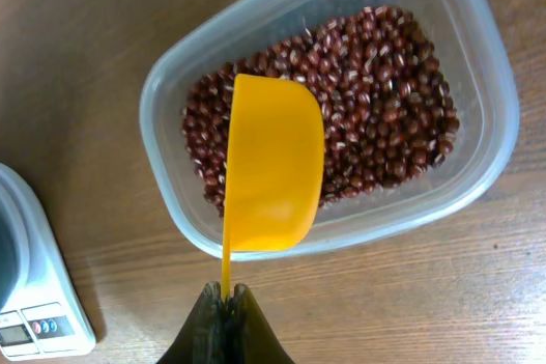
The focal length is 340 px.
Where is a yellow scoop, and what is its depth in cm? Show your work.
Location: (277, 129)
Opposite edges: (226, 185), (319, 190)
Apparent size = √((319 - 226)² + (190 - 185)²) = 93 px
True size ≈ 2.9 cm
Distance from the camera = focal length · true size / apparent size = 340 · 2.9 / 93 = 10.6 cm
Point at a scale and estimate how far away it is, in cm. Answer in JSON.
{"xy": [39, 328], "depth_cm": 35.0}
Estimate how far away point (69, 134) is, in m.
0.314
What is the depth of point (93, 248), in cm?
32.4
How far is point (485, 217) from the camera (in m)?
0.189
